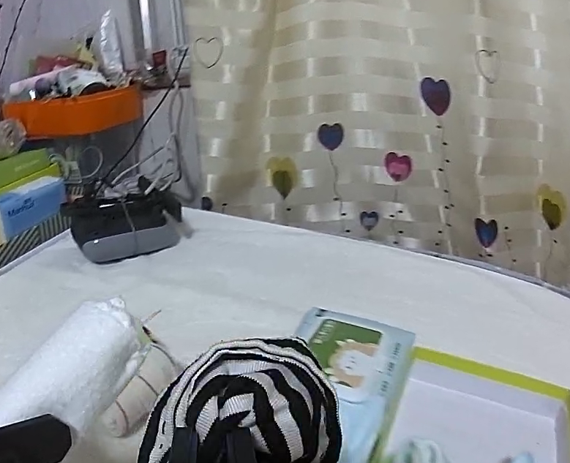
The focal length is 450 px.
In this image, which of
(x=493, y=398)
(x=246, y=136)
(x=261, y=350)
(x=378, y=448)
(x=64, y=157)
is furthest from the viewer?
(x=64, y=157)

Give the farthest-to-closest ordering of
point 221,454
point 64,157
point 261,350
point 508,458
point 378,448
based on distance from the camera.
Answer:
1. point 64,157
2. point 508,458
3. point 378,448
4. point 261,350
5. point 221,454

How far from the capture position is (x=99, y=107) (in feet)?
2.65

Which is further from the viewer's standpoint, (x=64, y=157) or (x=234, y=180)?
(x=64, y=157)

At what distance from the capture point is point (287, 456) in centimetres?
11.1

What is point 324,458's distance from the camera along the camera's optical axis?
119 millimetres

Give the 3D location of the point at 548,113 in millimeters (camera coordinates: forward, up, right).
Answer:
(625, 210, 428)

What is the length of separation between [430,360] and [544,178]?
0.49 m

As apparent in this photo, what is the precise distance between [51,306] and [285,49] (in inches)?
20.94

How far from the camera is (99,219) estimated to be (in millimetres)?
552

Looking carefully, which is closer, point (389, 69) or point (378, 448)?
point (378, 448)

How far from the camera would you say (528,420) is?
0.32 metres

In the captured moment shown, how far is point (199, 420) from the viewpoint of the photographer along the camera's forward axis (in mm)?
110

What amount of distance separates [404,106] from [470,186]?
16.6cm

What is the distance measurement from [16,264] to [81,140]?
34.7 cm

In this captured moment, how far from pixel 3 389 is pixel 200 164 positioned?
635mm

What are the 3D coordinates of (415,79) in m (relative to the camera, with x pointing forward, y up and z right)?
(0.709, 0.261, 0.223)

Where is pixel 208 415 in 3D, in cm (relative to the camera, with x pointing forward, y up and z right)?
(11.1, -4.8, -2.0)

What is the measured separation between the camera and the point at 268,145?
76.8 centimetres

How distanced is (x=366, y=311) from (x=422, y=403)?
14.1 centimetres

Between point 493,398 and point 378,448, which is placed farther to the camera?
point 493,398

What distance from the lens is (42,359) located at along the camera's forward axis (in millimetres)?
144

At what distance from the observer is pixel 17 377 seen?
0.14 metres
